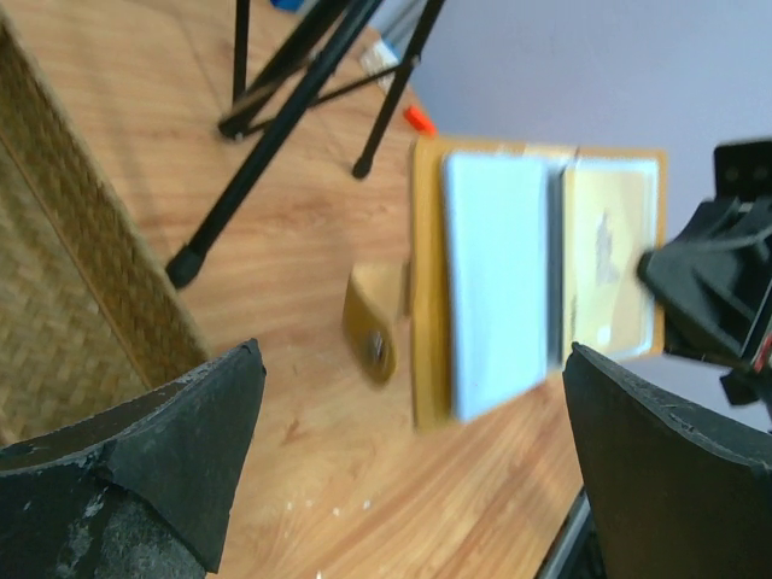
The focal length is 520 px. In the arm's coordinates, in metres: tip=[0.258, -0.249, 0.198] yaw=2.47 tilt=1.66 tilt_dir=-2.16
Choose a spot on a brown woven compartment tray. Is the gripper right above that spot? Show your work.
Brown woven compartment tray: at (46, 326)
Where the gripper would land: (389, 372)
Error right in the picture ≈ -0.084 m
Error up in the picture ≈ 0.079 m
Picture right, in the arm's axes = (cos(yaw), sin(yaw)) = (cos(2.47), sin(2.47)) = (-0.783, 0.622)
Picture up, in the arm's axes = (-sin(yaw), cos(yaw)) = (-0.622, -0.783)
Move = error right × picture right + error up × picture up = -0.084 × (-0.783, 0.622) + 0.079 × (-0.622, -0.783) = (0.017, -0.114) m
Goal = tip + move = (0.258, -0.249) + (0.017, -0.114) = (0.275, -0.363) m
Length of the move = √(0.017² + (-0.114)²) = 0.115 m
Lined up (within 0.02 m)? 0.115 ≥ 0.02, so no
